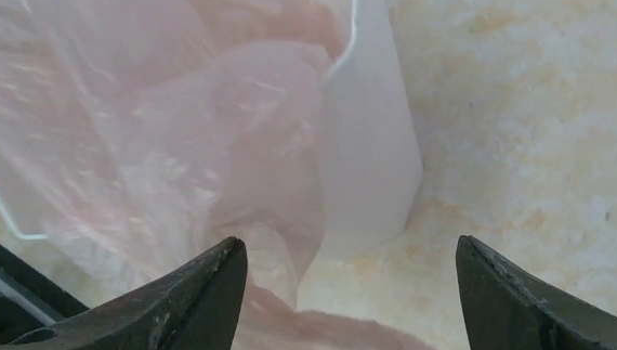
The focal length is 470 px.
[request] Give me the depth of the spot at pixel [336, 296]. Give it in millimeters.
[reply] approximately 441 millimeters
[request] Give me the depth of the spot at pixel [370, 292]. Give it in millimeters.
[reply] approximately 429 millimeters
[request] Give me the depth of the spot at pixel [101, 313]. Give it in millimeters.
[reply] approximately 91 millimeters
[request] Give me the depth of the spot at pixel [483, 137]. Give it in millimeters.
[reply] approximately 428 millimeters
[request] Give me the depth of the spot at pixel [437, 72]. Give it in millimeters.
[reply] approximately 466 millimeters
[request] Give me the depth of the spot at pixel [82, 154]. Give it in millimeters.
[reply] approximately 226 millimeters
